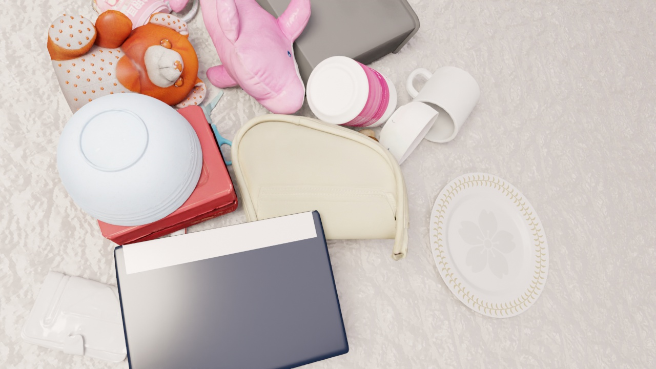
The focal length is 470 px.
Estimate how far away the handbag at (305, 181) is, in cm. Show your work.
Edge pixels: (231, 157), (408, 203)
Actual span ~ 24.7 cm
Apparent span = sqrt((408 - 231)**2 + (203 - 157)**2) = 183 px
Distance = focal length * actual span / apparent span = 470 * 24.7 / 183 = 63.4 cm
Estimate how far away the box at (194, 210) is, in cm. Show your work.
Edge pixels: (97, 222), (230, 176)
Actual span ~ 17.2 cm
Apparent span = sqrt((230 - 97)**2 + (222 - 176)**2) = 141 px
Distance = focal length * actual span / apparent span = 470 * 17.2 / 141 = 57.3 cm
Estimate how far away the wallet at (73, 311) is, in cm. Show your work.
Edge pixels: (23, 325), (126, 350)
Actual span ~ 11.9 cm
Apparent span = sqrt((126 - 23)**2 + (350 - 325)**2) = 106 px
Distance = focal length * actual span / apparent span = 470 * 11.9 / 106 = 52.8 cm
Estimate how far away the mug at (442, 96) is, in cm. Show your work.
Edge pixels: (442, 66), (442, 143)
Actual span ~ 12.7 cm
Apparent span = 143 - 66 = 77 px
Distance = focal length * actual span / apparent span = 470 * 12.7 / 77 = 77.5 cm
